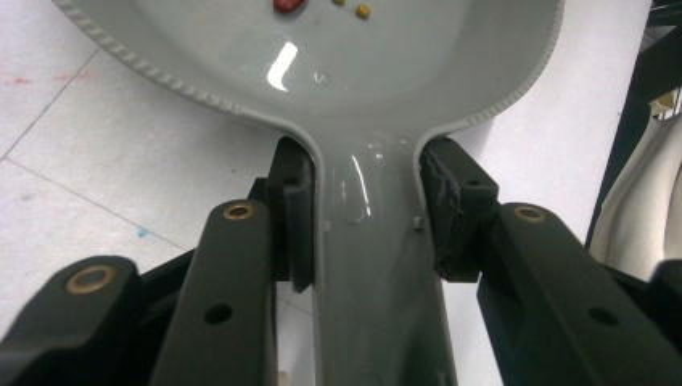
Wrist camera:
> Which one's nearer, the pan at (362, 73) or the spot at (497, 338)?
The spot at (497, 338)
> Depth estimate for the spot at (317, 26), please. In millimetres, please. No need to be exact.
119 mm
> Depth to the spot at (533, 242), please. In millimetres, please. No need to be exact.
68 mm
> What depth does the camera see the spot at (529, 264) at, in millimetres? No need to be exact.
63 mm
> Now find how far the spot at (317, 26) is from the pan at (362, 73). In millimetres, please. No need to be exact.
22 mm
> How much greater is the camera distance to the spot at (657, 225) than to the spot at (330, 127), in millimetres? No need to be exact.
117 mm
> Could you tell me how far apart the spot at (330, 127) and the spot at (657, 225) really are, in millimetres? No need to be exact.
236 mm
